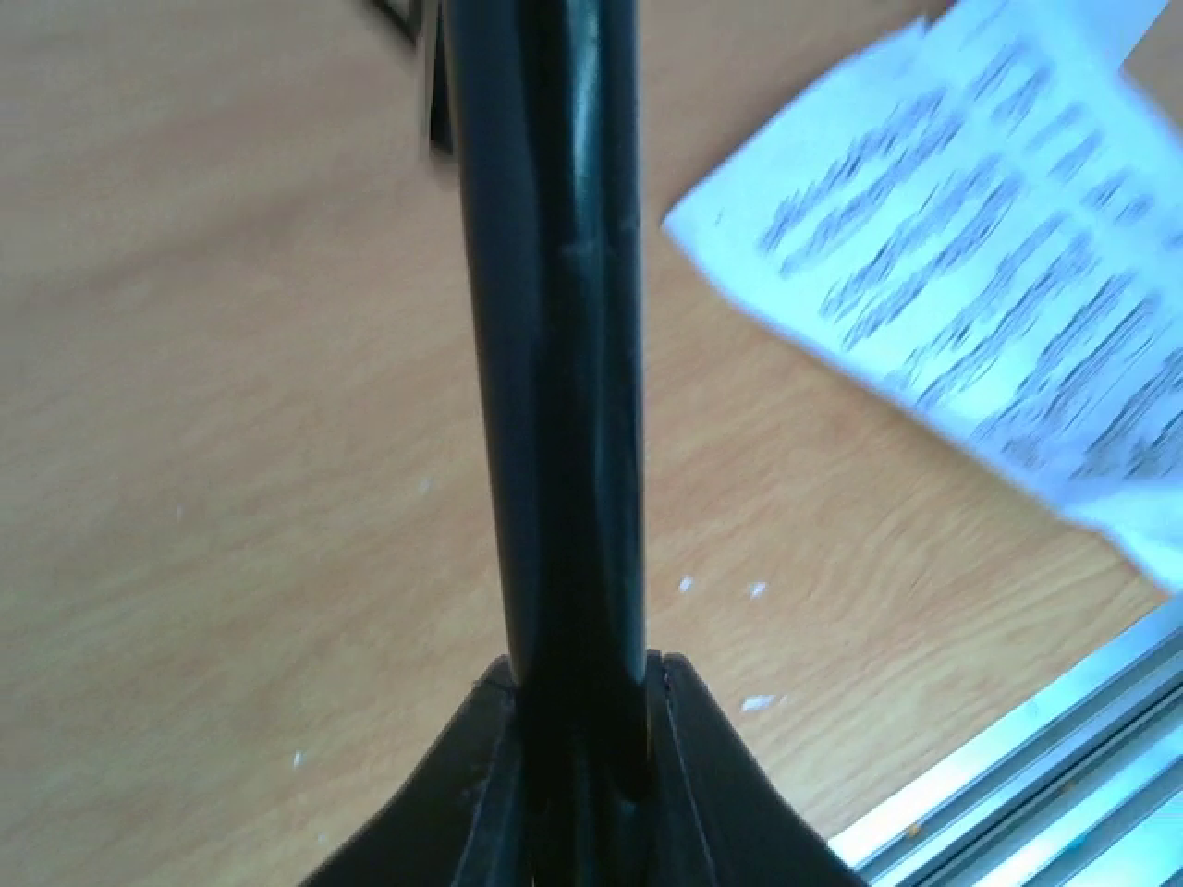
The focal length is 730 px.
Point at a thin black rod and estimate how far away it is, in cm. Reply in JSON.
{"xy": [540, 69], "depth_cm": 5.0}
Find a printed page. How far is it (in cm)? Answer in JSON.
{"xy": [884, 222], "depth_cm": 35.4}
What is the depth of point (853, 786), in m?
0.29
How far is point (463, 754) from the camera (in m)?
0.06
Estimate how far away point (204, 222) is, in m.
0.34
